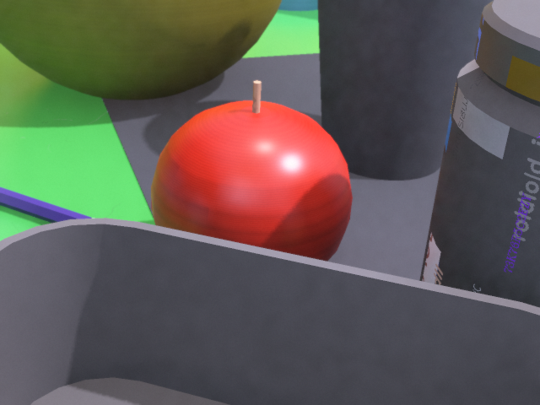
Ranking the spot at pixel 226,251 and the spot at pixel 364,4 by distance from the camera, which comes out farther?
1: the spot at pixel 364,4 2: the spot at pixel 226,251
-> 1
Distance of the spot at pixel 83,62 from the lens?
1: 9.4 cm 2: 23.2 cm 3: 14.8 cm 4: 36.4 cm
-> 4
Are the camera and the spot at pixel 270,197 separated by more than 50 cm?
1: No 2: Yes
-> 1
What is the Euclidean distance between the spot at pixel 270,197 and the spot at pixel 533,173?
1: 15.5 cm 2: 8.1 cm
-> 2
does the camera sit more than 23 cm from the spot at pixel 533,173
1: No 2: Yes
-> 1
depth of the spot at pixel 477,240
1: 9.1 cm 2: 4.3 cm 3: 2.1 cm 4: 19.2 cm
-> 4
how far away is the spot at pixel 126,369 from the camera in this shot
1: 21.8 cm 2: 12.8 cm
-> 1
